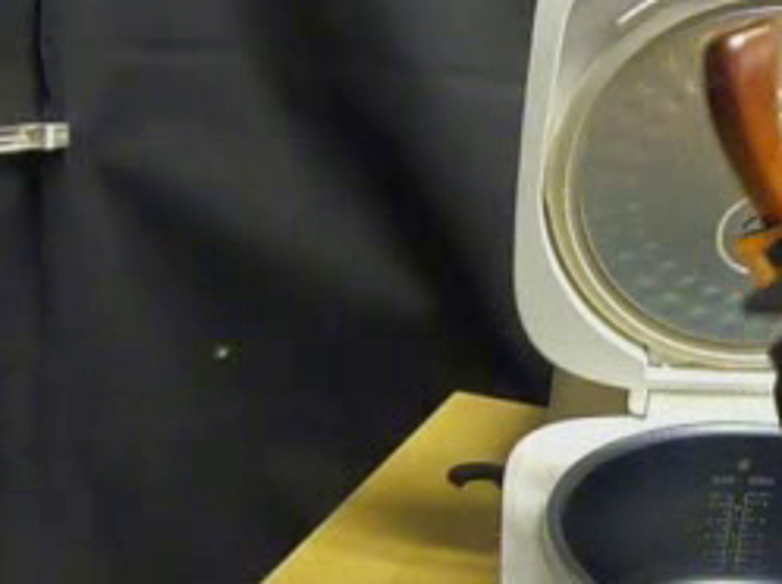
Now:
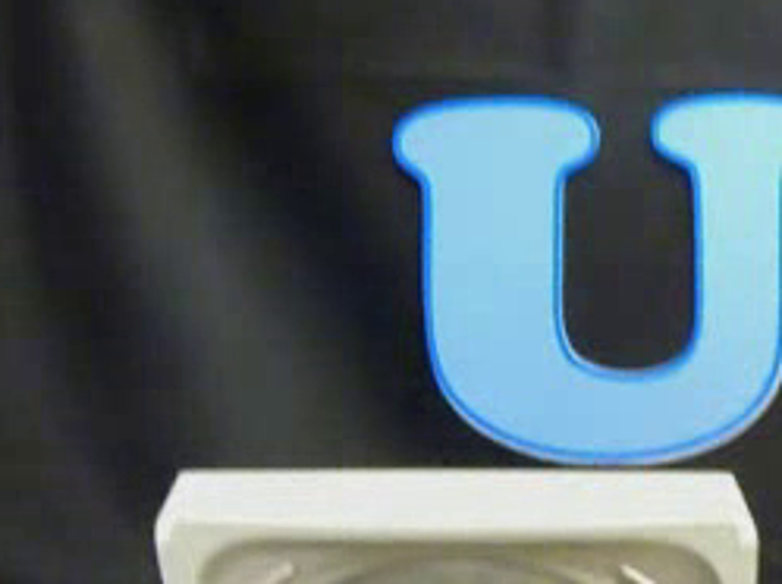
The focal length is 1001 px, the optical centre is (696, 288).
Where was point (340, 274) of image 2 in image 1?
out of view
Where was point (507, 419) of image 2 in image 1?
hidden
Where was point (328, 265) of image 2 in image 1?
out of view
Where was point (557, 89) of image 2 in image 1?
out of view
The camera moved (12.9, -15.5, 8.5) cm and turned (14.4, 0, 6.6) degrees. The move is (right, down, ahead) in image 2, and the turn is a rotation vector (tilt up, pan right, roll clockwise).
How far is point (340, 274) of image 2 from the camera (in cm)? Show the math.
Match in image 1: out of view, so can't triangulate
Depth ~ 76.0 cm
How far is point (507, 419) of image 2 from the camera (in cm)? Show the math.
Match in image 1: hidden, so can't triangulate
Depth ~ 75.1 cm
